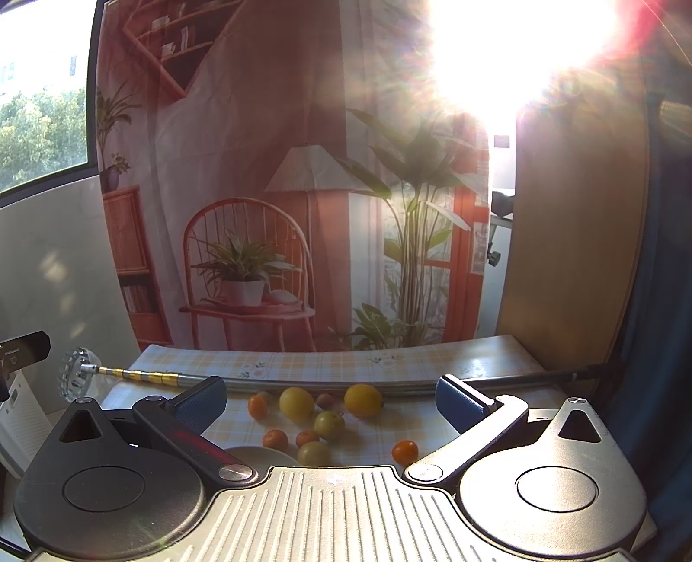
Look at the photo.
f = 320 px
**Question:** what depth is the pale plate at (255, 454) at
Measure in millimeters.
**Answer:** 435 mm

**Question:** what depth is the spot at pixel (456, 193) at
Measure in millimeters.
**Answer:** 783 mm

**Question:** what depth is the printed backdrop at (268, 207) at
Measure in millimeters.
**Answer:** 866 mm

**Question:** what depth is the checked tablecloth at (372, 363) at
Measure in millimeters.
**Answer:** 673 mm

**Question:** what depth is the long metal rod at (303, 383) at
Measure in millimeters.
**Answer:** 581 mm

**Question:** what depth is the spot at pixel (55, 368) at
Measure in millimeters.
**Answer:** 1066 mm

